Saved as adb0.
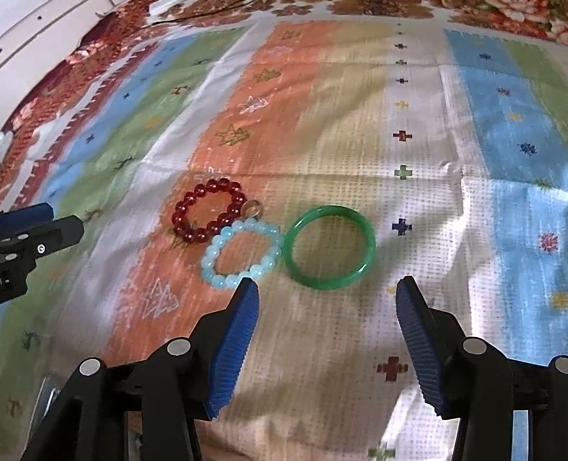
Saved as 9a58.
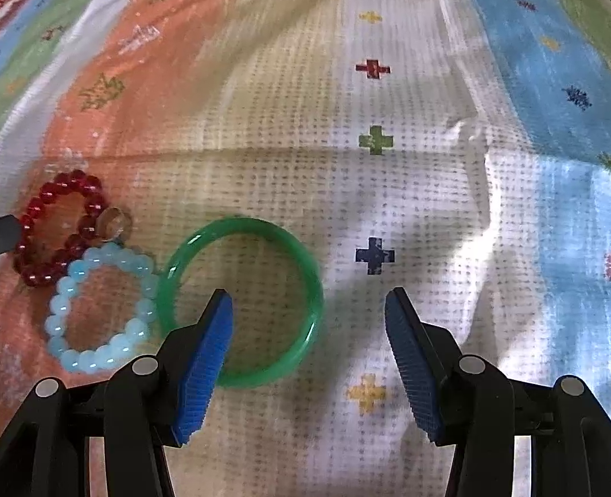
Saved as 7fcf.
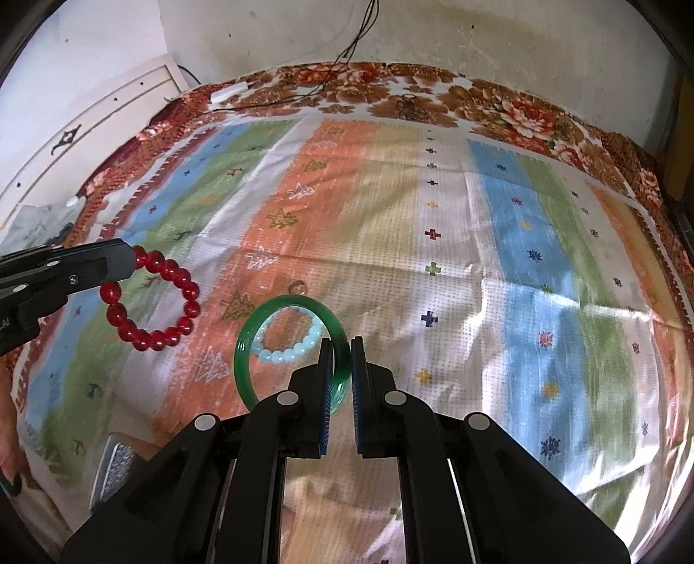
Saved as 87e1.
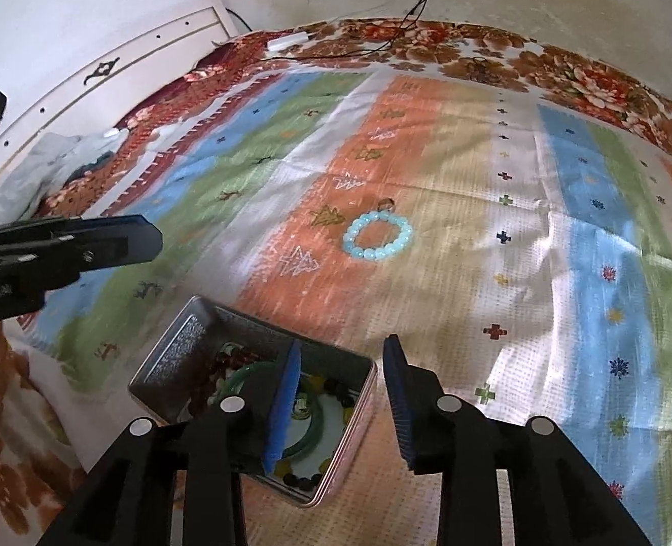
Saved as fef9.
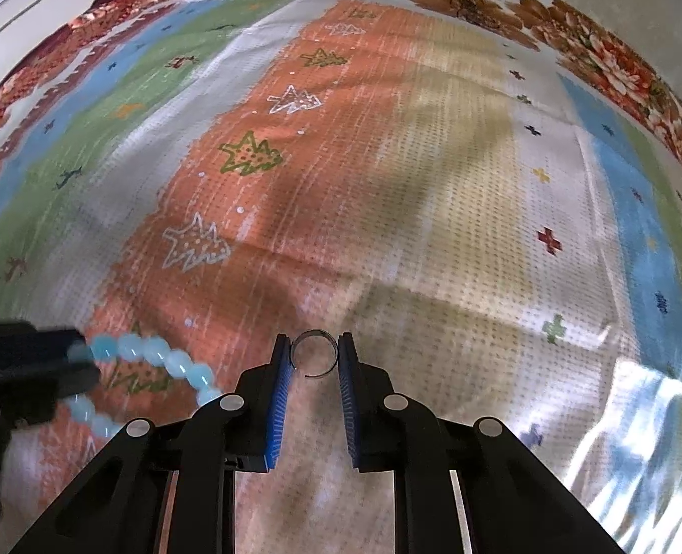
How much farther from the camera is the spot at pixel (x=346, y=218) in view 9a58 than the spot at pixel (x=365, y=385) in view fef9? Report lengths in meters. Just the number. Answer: 0.063
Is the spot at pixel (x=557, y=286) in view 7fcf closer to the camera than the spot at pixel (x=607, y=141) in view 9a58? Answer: No.
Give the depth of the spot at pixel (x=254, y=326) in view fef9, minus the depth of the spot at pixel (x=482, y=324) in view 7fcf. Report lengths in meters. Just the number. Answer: -0.105
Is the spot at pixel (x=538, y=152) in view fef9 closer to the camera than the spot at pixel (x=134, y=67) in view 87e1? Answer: Yes.
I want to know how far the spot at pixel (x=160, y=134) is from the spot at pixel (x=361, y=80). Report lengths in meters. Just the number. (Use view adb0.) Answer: 0.275
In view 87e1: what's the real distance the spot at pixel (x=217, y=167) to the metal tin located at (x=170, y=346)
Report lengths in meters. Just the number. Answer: 0.327
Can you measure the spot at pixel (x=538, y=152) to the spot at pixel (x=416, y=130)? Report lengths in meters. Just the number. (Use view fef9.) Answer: 0.103
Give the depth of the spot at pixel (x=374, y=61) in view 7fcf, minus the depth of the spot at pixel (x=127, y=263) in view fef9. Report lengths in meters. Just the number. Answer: 0.520
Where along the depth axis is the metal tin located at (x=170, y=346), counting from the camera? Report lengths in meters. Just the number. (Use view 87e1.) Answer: 0.194
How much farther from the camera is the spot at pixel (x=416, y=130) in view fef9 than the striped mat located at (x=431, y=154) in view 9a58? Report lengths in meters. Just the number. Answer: 0.029
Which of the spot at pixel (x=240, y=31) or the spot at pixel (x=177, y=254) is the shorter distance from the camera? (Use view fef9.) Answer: spot at pixel (x=177, y=254)
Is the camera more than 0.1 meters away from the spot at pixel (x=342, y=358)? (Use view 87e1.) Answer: Yes.
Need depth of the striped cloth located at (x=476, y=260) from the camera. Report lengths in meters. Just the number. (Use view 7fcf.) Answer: 0.274
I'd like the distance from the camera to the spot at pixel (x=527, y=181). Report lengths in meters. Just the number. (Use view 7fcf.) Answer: 0.387
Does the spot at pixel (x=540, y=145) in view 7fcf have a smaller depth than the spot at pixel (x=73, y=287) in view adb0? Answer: No.
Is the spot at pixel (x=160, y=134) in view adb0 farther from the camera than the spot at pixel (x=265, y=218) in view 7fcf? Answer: Yes.
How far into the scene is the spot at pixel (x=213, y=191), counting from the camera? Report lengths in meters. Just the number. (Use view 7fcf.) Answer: 0.384
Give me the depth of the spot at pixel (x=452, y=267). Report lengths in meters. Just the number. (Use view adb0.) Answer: 0.216
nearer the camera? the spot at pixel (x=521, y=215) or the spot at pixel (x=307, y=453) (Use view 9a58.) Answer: spot at pixel (x=307, y=453)
